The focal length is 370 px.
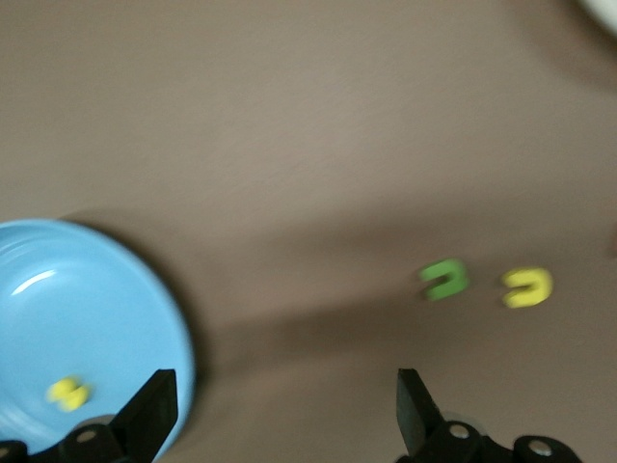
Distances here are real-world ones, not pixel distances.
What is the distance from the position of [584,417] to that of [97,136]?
390 millimetres

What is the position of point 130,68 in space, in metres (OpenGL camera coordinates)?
(-0.120, 0.111, -0.246)

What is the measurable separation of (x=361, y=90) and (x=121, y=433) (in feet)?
0.712

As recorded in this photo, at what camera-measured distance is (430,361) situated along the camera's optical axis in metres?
0.261

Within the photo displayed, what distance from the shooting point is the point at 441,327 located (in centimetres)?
25.7

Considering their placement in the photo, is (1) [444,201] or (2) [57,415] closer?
(1) [444,201]

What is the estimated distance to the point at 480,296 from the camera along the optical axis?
25.2 centimetres

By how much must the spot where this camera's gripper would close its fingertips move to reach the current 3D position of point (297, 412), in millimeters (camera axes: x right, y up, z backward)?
(0, -68, -110)

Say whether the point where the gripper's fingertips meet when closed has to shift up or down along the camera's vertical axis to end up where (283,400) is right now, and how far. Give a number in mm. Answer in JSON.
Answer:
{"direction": "down", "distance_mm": 59}

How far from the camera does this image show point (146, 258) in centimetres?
26.4

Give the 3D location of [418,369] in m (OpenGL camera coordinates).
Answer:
(0.076, -0.095, -0.263)

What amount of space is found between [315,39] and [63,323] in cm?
26.6

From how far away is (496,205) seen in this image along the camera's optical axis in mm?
243

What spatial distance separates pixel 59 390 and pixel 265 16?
0.980 ft

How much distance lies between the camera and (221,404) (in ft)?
0.909

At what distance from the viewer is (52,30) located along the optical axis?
0.805 feet

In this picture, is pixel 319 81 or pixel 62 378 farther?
pixel 62 378

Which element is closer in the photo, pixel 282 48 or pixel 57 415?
pixel 282 48

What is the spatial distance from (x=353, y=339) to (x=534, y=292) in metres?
0.124

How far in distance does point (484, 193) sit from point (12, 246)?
323 millimetres

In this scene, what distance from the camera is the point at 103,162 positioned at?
256mm

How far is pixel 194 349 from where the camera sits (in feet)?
0.892

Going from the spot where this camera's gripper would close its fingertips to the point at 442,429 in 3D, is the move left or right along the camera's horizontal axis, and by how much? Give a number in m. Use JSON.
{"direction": "right", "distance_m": 0.048}

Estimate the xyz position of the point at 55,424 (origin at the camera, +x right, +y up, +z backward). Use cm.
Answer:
(-19.4, -14.3, -28.1)

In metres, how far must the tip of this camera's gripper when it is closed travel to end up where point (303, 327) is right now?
0.100
